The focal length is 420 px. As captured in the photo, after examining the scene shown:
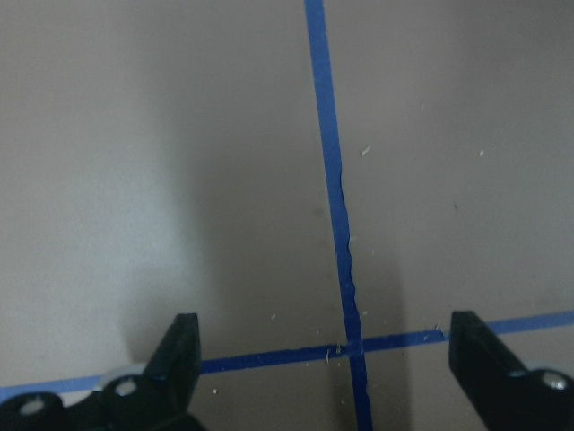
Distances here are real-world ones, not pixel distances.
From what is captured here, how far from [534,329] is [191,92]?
0.824 feet

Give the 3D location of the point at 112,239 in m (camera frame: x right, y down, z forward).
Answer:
(-0.108, 0.015, 0.250)

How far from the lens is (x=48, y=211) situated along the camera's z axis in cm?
24.7

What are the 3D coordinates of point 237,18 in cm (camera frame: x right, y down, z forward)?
(-3.0, -10.3, 22.1)

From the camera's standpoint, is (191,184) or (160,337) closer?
(191,184)

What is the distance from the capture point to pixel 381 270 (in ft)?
0.831

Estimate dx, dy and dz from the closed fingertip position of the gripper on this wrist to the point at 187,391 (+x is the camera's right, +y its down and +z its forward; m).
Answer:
(-0.044, 0.016, -0.030)

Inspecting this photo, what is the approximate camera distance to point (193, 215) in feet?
0.808

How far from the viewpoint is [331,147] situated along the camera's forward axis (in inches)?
9.30

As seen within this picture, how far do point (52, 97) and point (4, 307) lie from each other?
5.33 inches

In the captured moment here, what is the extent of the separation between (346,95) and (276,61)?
4.2 centimetres

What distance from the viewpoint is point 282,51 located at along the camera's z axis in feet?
0.736

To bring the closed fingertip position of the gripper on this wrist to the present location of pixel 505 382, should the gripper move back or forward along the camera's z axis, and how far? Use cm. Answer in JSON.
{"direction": "back", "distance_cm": 5.2}

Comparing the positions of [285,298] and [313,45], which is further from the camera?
[285,298]

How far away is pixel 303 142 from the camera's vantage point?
0.773 feet

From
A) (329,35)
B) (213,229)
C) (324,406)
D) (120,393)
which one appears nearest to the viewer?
(120,393)

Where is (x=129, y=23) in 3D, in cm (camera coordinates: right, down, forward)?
(-8.7, -10.1, 22.2)

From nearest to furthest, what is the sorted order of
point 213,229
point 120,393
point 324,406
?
point 120,393
point 213,229
point 324,406

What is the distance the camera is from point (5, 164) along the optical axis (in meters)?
0.240

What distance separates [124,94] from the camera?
0.231 m

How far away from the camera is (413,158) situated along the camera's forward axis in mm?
237

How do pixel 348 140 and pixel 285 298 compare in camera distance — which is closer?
pixel 348 140

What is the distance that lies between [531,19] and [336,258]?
16.6 cm

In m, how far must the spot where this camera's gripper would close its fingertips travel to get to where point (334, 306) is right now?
0.102

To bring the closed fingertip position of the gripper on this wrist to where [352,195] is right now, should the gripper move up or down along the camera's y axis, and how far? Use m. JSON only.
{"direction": "up", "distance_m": 0.050}

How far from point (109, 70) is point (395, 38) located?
0.155 metres

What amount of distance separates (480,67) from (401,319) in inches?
5.99
